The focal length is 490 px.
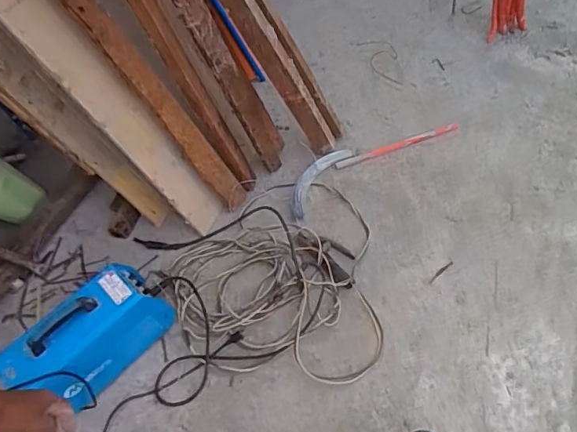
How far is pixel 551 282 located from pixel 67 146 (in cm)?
135.3

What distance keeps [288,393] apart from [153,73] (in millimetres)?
868

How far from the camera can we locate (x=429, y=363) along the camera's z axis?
4.037ft

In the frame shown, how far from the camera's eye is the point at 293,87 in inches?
56.93

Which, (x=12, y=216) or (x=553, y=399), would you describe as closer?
(x=553, y=399)

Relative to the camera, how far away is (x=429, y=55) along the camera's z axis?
193.5 cm

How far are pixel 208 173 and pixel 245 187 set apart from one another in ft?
0.475

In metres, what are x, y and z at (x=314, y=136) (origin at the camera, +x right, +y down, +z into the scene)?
(0.091, -0.267, 1.611)

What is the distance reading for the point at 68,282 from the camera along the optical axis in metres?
1.545

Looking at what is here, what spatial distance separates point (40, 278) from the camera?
5.081ft

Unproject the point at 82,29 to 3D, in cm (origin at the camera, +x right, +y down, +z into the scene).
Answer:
(-44.1, -40.8, 111.9)

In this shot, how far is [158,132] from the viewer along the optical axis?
132.3cm

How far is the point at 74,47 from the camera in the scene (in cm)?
112.6

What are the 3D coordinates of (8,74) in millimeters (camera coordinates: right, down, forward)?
(-620, -321, 1178)

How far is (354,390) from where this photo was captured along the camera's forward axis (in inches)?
48.35

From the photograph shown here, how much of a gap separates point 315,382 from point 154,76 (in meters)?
0.870

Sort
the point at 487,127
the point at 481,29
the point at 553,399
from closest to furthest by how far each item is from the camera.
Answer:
the point at 553,399
the point at 487,127
the point at 481,29

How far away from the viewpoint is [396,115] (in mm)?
1738

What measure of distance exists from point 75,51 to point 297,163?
732 mm

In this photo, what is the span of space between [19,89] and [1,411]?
2.872 ft

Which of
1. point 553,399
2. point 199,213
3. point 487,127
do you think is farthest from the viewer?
point 487,127

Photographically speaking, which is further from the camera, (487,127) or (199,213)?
(487,127)

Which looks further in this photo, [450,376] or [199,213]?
[199,213]
